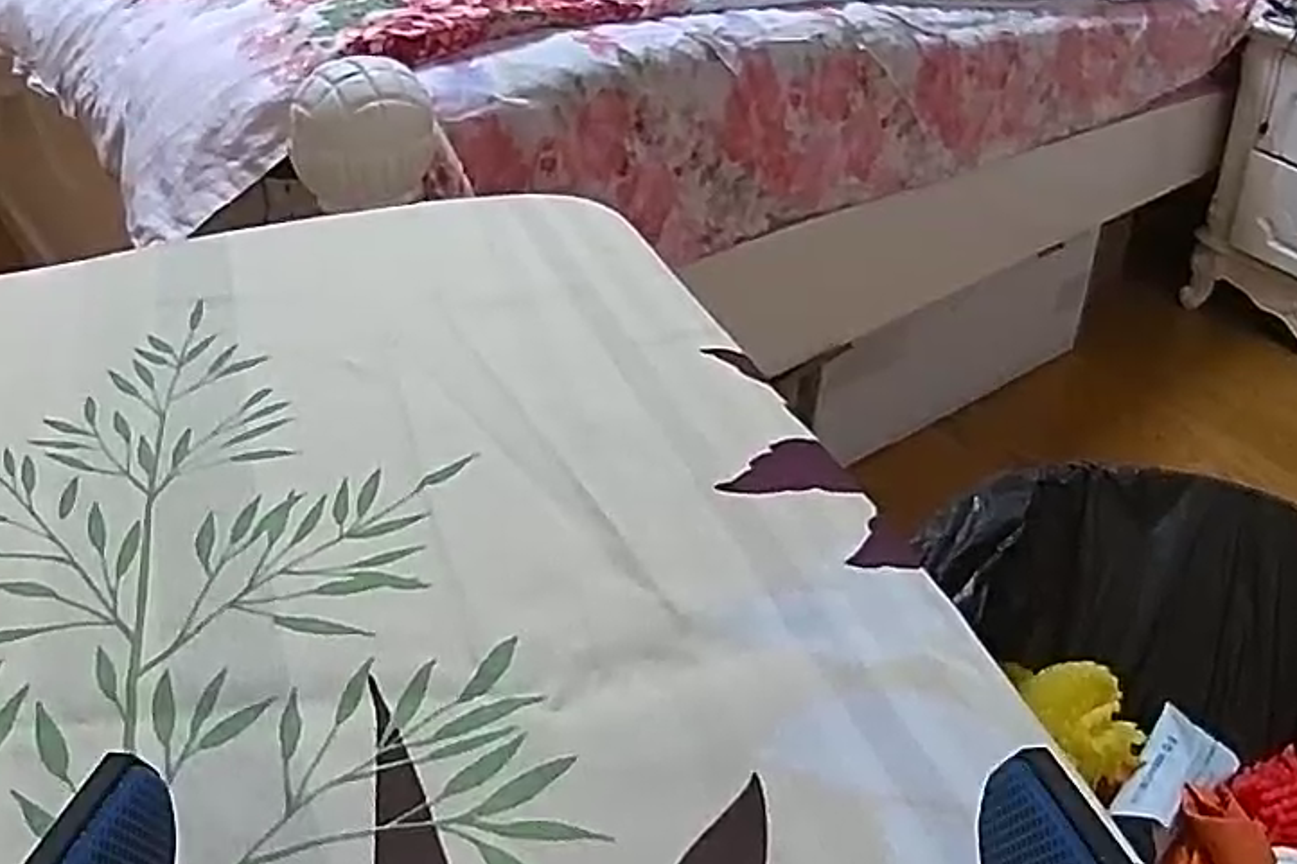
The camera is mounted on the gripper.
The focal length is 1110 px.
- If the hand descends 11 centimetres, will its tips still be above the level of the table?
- Nope.
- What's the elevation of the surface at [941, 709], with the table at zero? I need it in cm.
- 0.0 centimetres.
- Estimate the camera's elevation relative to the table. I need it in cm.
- 19.0 centimetres.
